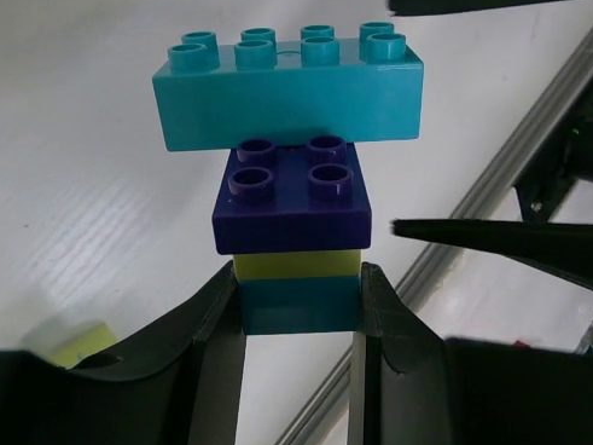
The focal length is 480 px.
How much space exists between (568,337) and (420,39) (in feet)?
2.135

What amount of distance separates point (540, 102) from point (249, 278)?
44.9cm

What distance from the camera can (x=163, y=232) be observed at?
0.256 m

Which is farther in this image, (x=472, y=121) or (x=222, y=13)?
(x=472, y=121)

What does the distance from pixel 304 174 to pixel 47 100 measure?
0.148 metres

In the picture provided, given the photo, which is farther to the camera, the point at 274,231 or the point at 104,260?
the point at 104,260

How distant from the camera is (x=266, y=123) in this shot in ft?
0.390

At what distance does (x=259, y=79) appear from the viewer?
0.372 feet

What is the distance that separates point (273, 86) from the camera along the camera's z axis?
0.114 meters

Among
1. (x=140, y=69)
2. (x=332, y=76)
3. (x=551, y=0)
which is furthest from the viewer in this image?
(x=140, y=69)

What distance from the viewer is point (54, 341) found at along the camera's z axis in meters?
0.238

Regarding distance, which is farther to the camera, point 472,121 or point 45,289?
point 472,121

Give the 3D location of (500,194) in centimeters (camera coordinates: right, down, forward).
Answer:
(20.0, -2.8, 45.9)

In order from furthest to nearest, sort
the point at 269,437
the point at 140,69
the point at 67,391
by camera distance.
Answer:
1. the point at 140,69
2. the point at 269,437
3. the point at 67,391

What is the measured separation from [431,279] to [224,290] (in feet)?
1.167

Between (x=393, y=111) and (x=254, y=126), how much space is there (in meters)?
0.035

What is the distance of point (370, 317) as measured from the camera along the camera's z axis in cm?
9.7

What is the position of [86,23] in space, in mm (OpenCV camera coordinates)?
(-89, -84, 202)

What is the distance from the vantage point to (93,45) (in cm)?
20.6

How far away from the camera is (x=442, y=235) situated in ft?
0.424

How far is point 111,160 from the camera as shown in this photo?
227 mm

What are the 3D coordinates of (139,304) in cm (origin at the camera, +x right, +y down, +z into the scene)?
(-8.6, 4.5, 26.1)

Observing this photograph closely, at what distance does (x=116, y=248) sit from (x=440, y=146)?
0.861 ft
